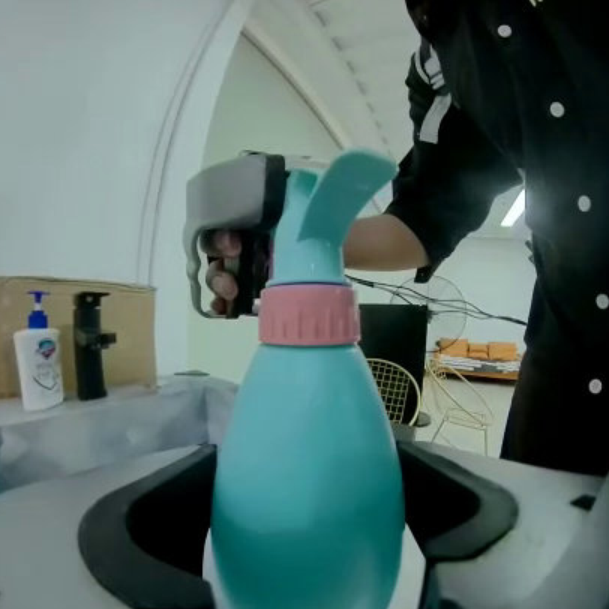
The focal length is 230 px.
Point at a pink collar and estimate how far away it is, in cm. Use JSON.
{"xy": [309, 317], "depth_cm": 7.8}
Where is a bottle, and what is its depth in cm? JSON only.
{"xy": [306, 449], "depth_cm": 6.9}
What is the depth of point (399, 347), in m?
1.21
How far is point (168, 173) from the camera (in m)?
0.45
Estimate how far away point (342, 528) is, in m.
0.06
